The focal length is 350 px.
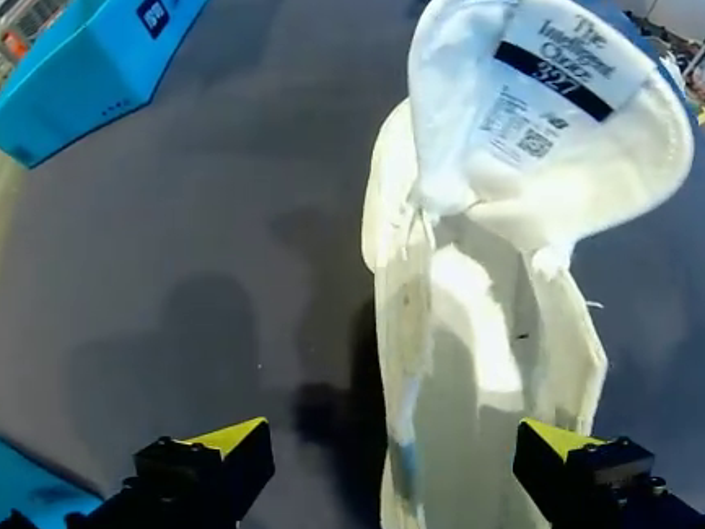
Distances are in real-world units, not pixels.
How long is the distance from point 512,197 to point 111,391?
310mm

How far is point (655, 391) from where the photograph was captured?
0.526 ft

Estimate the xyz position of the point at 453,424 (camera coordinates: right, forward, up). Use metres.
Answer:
(0.055, 0.172, -0.090)

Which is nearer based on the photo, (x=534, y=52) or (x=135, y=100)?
(x=534, y=52)

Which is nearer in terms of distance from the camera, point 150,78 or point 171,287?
point 171,287

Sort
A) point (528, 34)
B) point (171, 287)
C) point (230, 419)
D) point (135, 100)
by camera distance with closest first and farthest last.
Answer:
point (528, 34), point (230, 419), point (171, 287), point (135, 100)

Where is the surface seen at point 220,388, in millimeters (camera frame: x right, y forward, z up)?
(-91, 210, -81)

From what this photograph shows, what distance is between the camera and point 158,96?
0.322m

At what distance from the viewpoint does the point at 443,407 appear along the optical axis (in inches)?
6.93

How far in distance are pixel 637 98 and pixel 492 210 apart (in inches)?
3.01

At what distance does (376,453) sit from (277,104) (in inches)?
11.20

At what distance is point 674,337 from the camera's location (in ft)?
0.552

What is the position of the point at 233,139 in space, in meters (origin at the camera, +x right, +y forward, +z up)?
(-0.105, 0.275, 0.110)

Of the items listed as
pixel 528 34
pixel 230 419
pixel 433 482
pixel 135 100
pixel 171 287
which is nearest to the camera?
pixel 528 34

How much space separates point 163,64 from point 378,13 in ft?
0.876

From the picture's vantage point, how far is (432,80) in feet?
0.253

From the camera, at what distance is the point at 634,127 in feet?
0.206

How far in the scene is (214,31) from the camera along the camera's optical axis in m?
0.352

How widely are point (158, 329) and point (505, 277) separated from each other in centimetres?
24.5

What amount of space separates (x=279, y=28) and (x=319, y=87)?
0.139m

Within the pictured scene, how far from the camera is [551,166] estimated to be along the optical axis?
0.096m

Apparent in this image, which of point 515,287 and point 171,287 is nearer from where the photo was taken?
point 515,287

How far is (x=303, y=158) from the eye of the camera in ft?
0.836
